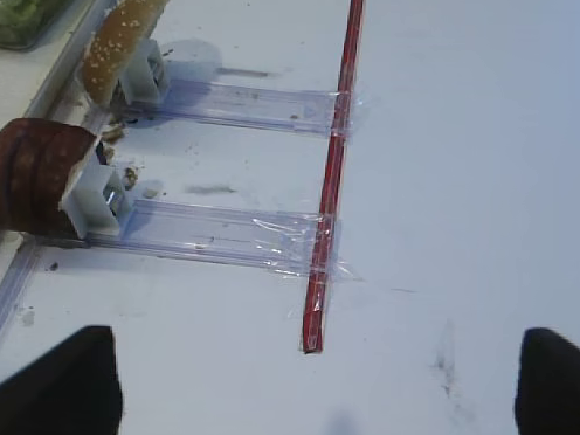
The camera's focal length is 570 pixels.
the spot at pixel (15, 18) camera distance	41.2 cm
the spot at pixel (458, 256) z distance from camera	32.9 cm
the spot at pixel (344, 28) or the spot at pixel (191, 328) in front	The spot at pixel (191, 328)
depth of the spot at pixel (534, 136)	38.2 cm
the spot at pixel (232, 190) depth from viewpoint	36.1 cm
